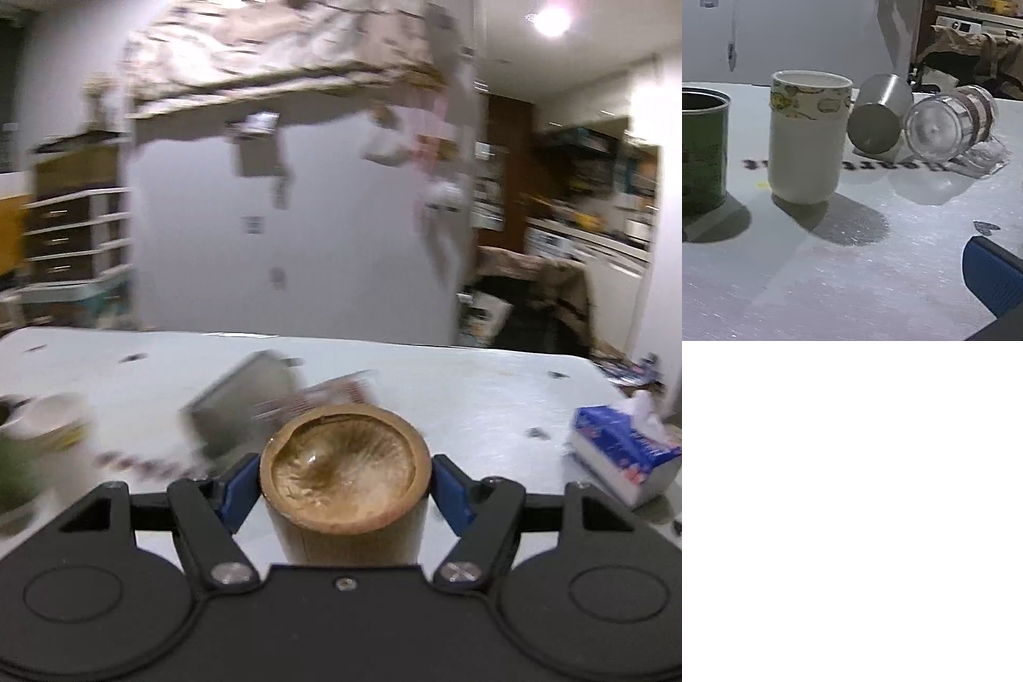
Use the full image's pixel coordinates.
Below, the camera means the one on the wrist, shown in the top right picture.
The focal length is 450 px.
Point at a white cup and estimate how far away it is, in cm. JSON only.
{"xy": [808, 135], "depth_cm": 34.0}
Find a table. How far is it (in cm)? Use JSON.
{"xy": [816, 297], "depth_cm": 25.6}
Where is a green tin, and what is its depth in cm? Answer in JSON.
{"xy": [682, 151], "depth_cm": 31.6}
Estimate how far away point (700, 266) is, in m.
0.272
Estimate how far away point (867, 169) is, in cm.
45.8
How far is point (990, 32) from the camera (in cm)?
272.7
